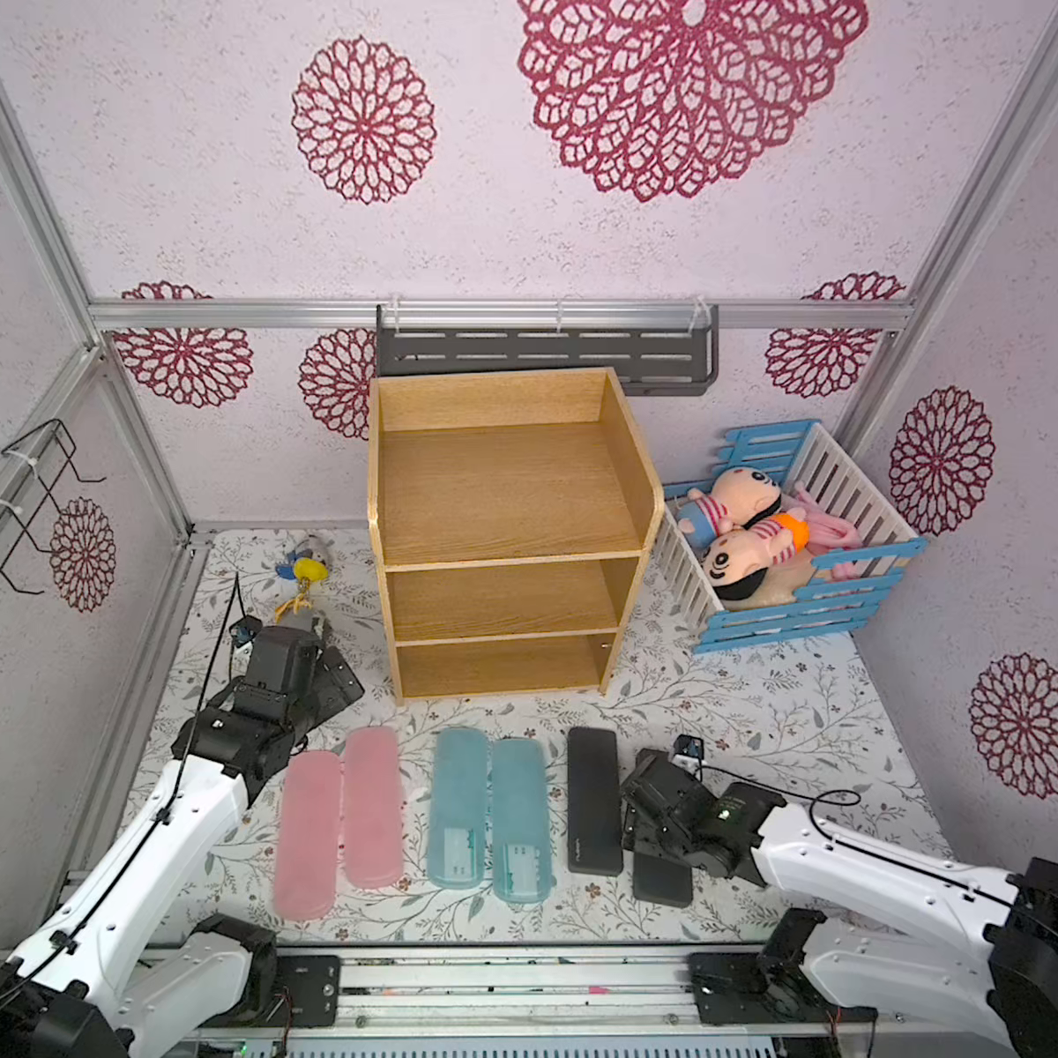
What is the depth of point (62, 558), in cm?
92.5
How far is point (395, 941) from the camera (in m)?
0.796
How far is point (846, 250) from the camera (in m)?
0.908
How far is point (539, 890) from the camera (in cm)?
81.1
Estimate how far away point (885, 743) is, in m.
0.970
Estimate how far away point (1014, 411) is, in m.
0.816
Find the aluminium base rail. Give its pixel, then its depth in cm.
(600, 997), 76.0 cm
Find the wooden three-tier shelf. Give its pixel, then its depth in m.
(516, 519), 0.805 m
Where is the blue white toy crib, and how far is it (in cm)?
(786, 535), 99.7 cm
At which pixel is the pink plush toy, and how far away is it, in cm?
(827, 532), 105.2 cm
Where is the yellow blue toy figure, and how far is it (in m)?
(300, 563), 1.131 m
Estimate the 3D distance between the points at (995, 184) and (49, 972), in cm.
123.6
